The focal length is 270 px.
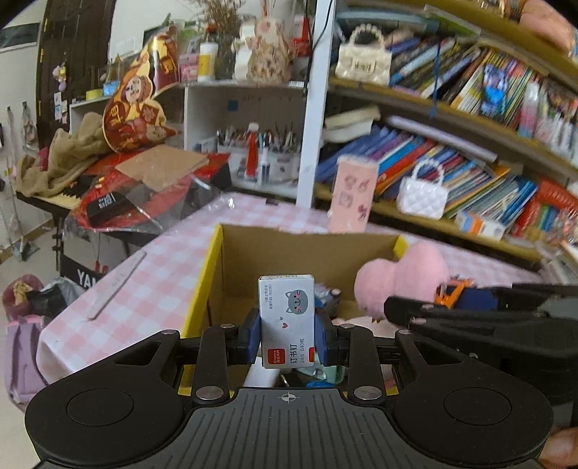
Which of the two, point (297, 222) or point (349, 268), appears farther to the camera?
point (297, 222)

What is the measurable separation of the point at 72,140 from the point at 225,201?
0.65 metres

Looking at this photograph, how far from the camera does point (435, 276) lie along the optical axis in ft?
0.53

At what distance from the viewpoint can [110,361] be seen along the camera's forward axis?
0.213 feet

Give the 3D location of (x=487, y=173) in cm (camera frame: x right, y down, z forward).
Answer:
(52.8, -20.3, 56.0)

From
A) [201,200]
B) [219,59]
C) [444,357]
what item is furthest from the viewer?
[219,59]

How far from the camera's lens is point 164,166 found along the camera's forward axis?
0.64 metres

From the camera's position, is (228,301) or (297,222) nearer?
(228,301)

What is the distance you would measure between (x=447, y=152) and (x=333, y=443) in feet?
2.37

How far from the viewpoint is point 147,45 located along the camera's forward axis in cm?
58.5

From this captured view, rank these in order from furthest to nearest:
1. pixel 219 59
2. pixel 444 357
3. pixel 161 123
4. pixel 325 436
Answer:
pixel 161 123
pixel 219 59
pixel 444 357
pixel 325 436

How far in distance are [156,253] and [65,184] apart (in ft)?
1.88

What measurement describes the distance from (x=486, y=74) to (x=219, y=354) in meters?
0.77

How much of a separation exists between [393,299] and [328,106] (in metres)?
0.62

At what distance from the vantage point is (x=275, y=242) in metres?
0.33

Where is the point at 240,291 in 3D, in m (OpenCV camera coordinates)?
(-0.069, 0.059, 0.370)

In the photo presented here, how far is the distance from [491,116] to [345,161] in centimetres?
41.9

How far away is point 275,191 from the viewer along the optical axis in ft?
2.48

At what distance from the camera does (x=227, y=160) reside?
718 mm

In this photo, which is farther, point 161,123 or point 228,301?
point 161,123

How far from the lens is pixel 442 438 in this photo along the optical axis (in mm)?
39

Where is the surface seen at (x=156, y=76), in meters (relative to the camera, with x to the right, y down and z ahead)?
(-0.406, -0.524, 0.618)

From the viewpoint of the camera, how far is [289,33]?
1.722 ft
